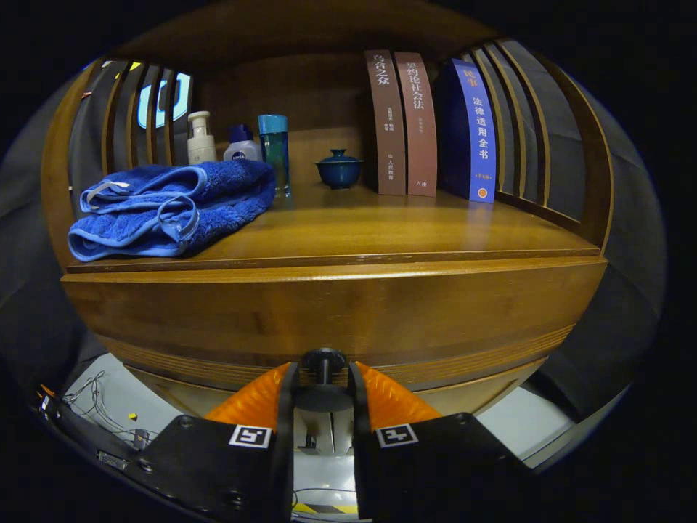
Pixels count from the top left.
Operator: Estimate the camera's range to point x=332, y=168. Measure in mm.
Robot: Around 309 mm.
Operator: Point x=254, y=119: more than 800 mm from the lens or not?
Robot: No
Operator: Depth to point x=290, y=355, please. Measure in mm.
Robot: I'd say 127 mm.
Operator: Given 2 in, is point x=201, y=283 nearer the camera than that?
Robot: No
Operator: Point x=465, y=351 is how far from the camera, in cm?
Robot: 13.5 cm, roughly.
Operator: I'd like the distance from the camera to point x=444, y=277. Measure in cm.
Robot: Maybe 11.0 cm.
